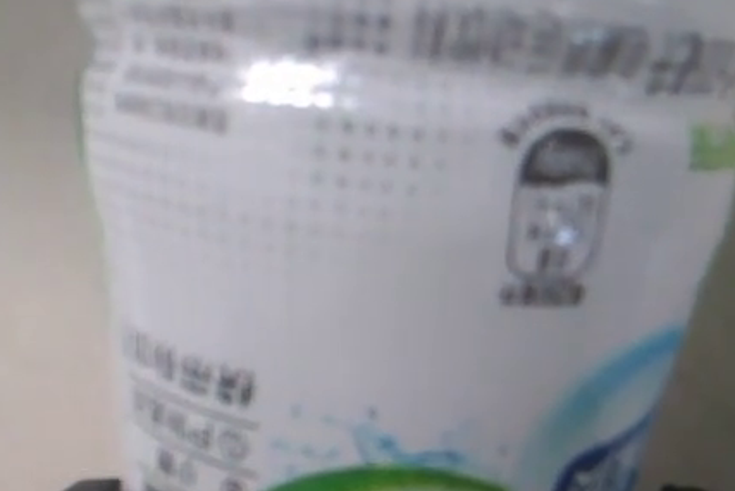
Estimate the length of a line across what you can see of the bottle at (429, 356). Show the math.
Physical size ≈ 5.3 cm
Endpoints: (121, 356), (675, 356)
Size in pixels = 675 − 121 = 554 px
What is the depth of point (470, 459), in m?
0.072
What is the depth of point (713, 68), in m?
0.068
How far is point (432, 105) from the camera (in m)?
0.062
